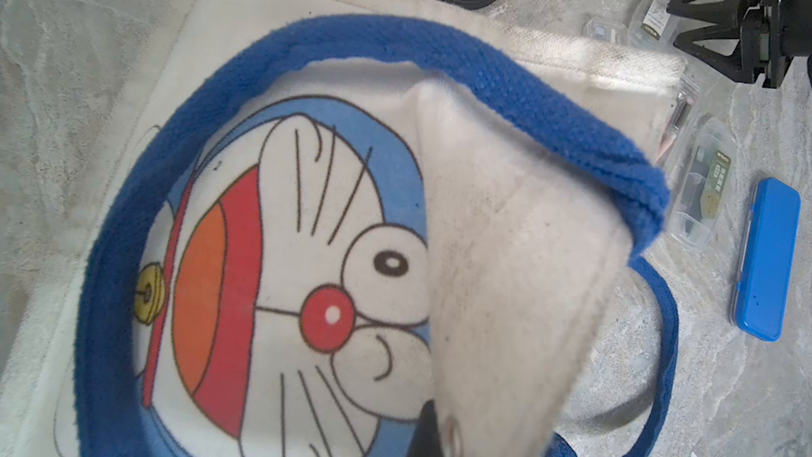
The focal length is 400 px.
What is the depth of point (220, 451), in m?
0.126
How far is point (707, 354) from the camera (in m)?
0.393
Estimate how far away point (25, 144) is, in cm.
28.8
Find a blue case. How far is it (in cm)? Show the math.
Location: (767, 255)
Edge pixels: (754, 335), (781, 182)
Size in the image = sqrt((781 - 754)^2 + (335 - 182)^2) = 155 px
Real size ≈ 15.7 cm
Distance from the camera = focal length * real size / size in the image = 400 * 15.7 / 155 = 40.5 cm
